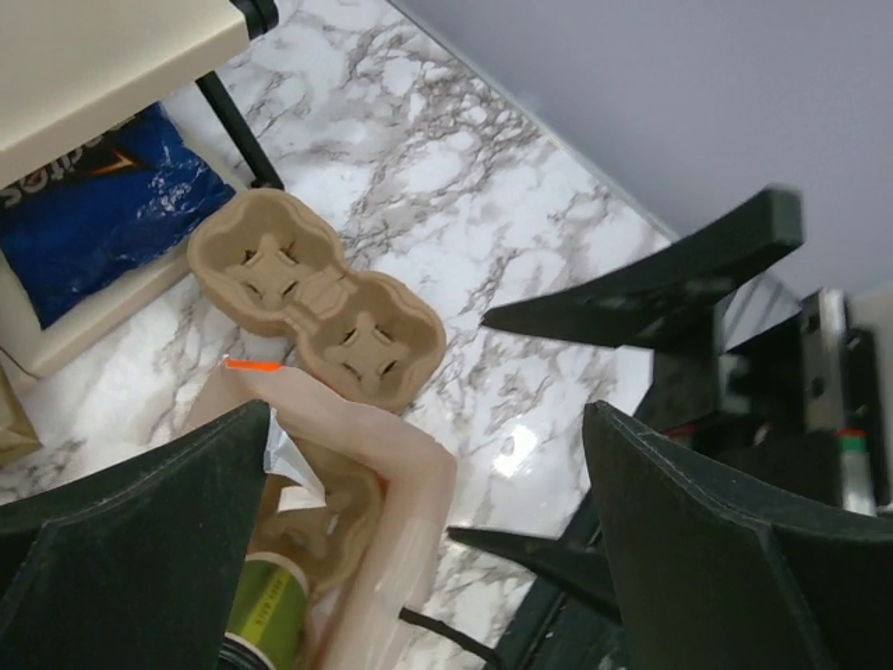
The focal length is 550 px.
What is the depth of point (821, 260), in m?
0.614
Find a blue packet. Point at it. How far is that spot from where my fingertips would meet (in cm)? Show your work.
Where the fingertips would meet: pixel (426, 410), depth ≈ 14.9 cm
Blue packet: pixel (103, 210), depth ≈ 41.1 cm
Ahead = object depth − fingertip depth = 41.1 − 14.9 = 26.2 cm
Right of the fingertips ≈ -25.7 cm
Down from the fingertips ≈ -11.9 cm
Distance = √(ahead² + right² + down²) = √(26.2² + (-25.7)² + (-11.9)²) = 38.6 cm
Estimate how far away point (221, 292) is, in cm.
41.3
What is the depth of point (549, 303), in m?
0.220
